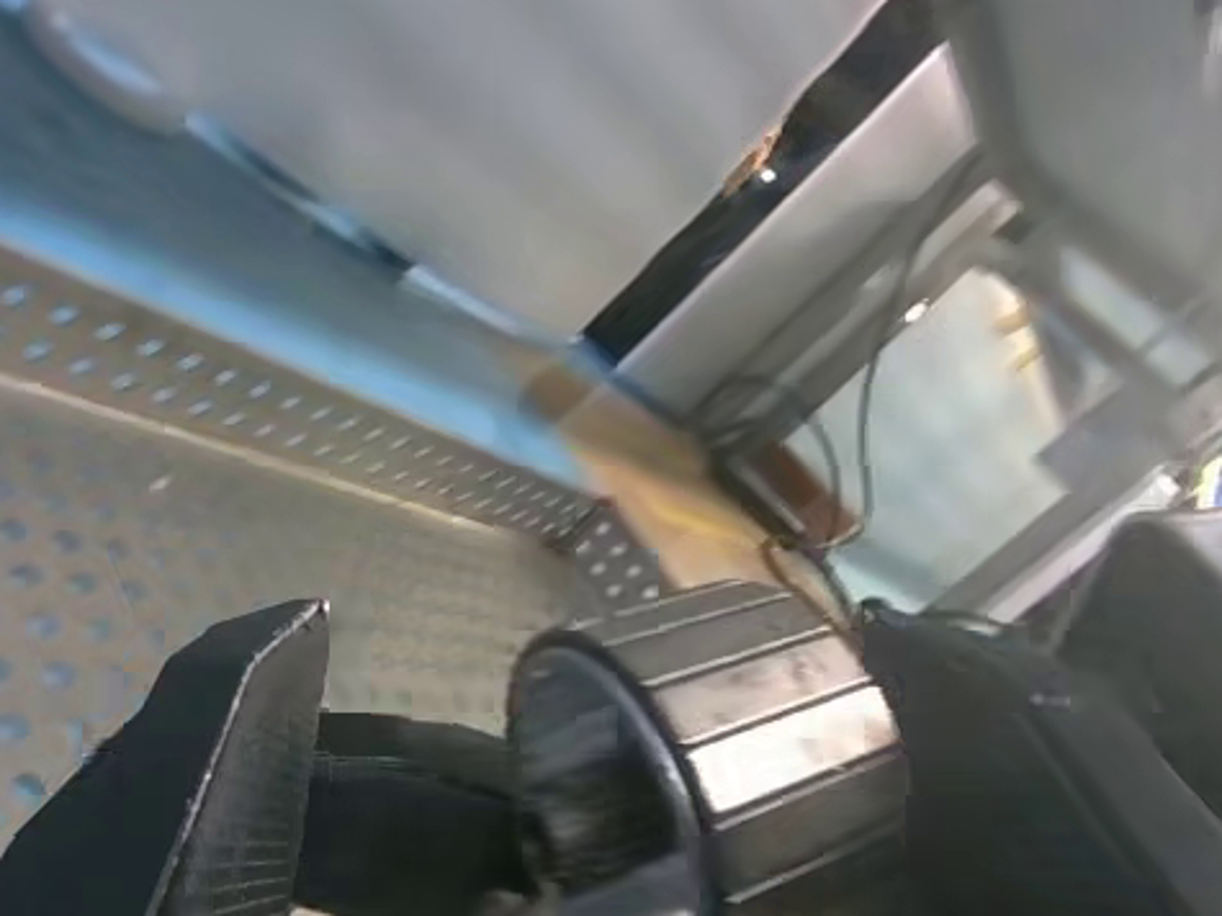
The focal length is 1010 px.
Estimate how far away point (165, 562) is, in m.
0.277
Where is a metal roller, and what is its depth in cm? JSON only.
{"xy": [716, 768], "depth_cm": 8.5}
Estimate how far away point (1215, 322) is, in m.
0.815
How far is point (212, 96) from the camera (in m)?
0.580
